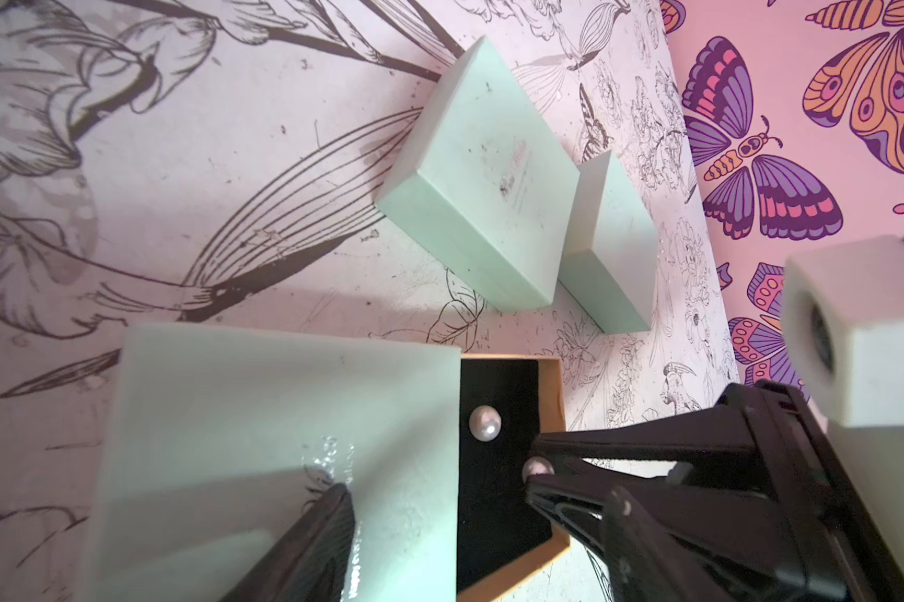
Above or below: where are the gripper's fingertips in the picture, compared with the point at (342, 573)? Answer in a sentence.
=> The gripper's fingertips appear above the point at (342, 573) in the picture.
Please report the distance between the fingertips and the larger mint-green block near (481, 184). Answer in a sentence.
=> I estimate 116 millimeters.
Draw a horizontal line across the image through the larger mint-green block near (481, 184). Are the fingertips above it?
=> No.
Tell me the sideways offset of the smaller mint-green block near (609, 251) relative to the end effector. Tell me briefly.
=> Should be 85 millimeters to the right.
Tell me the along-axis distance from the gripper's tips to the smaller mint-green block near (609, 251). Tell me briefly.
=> 158 millimeters more.
